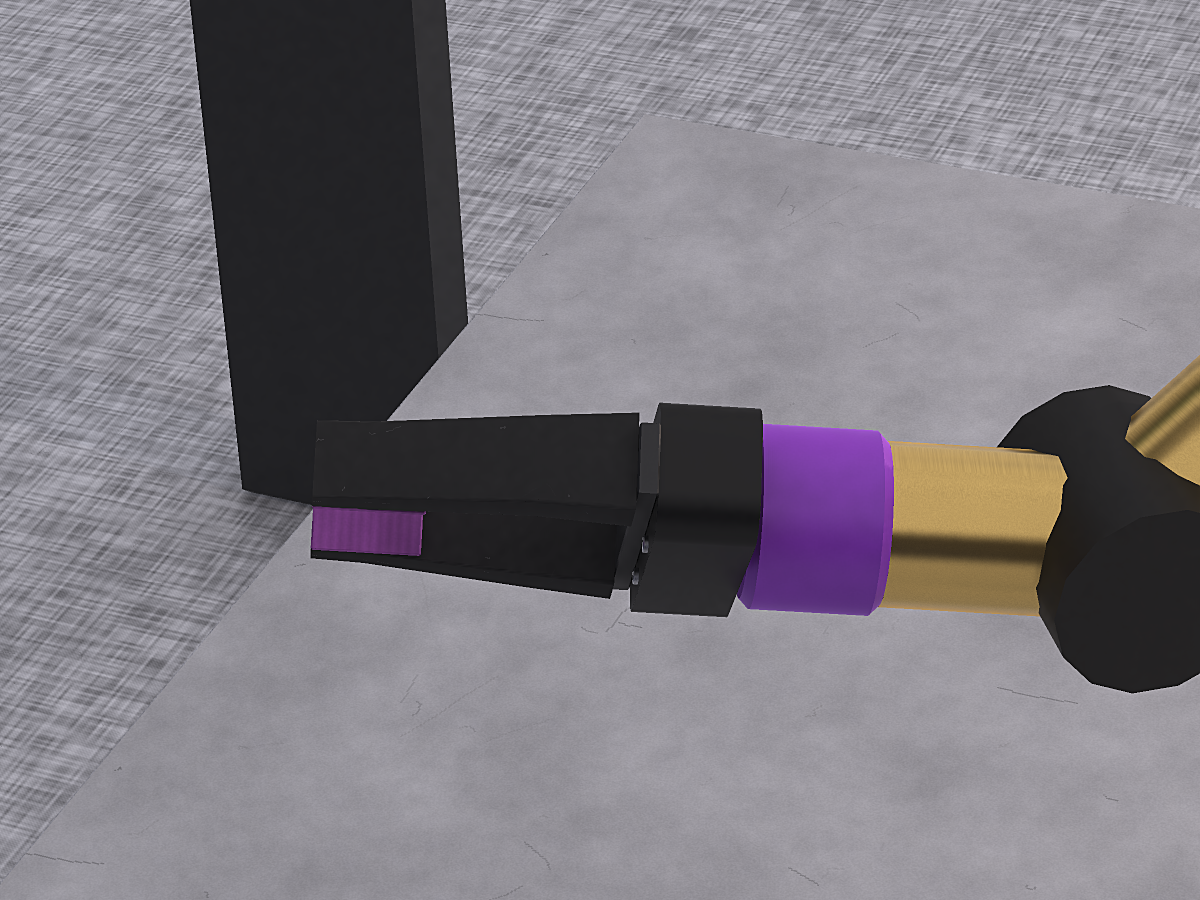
I need to know if the surface at x=142, y=561 is closer than 2 meters to the camera. (Y/N)
Answer: N.
I need to know if the surface at x=703, y=414 is closer than 0.5 meters to the camera. (Y/N)
Answer: N.
I need to know if the surface at x=867, y=873 is closer than 0.7 meters to the camera. (Y/N)
Answer: N.
I need to know if the surface at x=1157, y=397 is closer than 2 meters to the camera. (Y/N)
Answer: Y.
I need to know if the surface at x=989, y=432 is closer than 3 meters to the camera. (Y/N)
Answer: Y.
I need to know if the surface at x=785, y=462 is closer than 0.7 meters to the camera. (Y/N)
Answer: N.
dist the surface at x=647, y=201 to the surface at x=703, y=414? Roughly is fine.
Answer: 0.7 meters.
